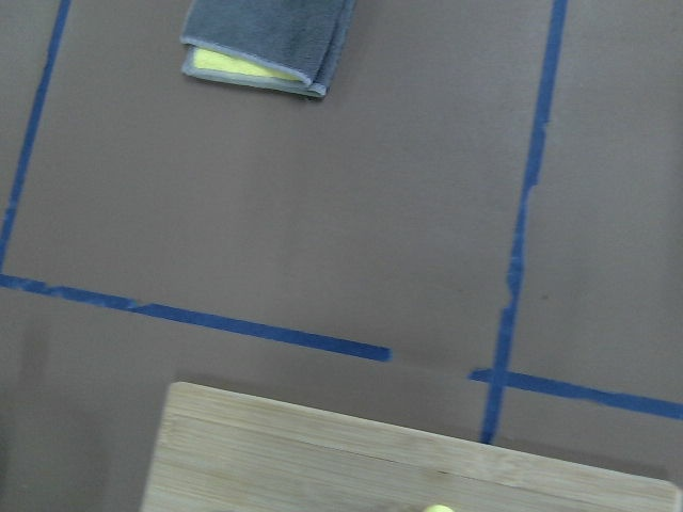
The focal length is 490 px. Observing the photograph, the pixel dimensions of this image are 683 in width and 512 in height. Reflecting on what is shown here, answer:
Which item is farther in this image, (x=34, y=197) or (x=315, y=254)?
(x=34, y=197)

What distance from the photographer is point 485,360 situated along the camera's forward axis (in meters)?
0.331

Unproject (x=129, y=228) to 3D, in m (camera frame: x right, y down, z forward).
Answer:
(-0.166, -0.020, 0.384)

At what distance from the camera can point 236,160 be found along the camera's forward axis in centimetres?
37.8

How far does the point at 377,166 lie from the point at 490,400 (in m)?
0.180

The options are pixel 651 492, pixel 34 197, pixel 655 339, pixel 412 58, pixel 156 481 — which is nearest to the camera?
pixel 651 492

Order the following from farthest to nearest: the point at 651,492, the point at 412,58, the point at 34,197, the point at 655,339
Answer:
the point at 34,197 → the point at 412,58 → the point at 655,339 → the point at 651,492

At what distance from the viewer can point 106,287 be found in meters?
0.380

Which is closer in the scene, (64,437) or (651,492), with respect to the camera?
(651,492)

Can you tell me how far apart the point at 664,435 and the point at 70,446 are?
16.14 inches

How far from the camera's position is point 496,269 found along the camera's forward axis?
338 millimetres

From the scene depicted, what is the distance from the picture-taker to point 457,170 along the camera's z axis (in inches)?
13.82

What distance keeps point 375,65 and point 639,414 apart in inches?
11.81

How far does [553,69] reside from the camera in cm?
35.0

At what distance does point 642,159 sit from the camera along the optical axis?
333 millimetres

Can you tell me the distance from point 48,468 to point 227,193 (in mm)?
246

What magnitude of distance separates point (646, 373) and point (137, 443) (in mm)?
352

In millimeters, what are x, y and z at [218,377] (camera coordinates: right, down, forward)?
(-90, 89, 357)

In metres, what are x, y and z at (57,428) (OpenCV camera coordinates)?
(-0.215, 0.131, 0.371)

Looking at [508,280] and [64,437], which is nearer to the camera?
[508,280]

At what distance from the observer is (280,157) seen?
0.373m

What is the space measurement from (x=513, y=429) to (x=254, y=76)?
31.2cm

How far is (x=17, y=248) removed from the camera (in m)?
0.397
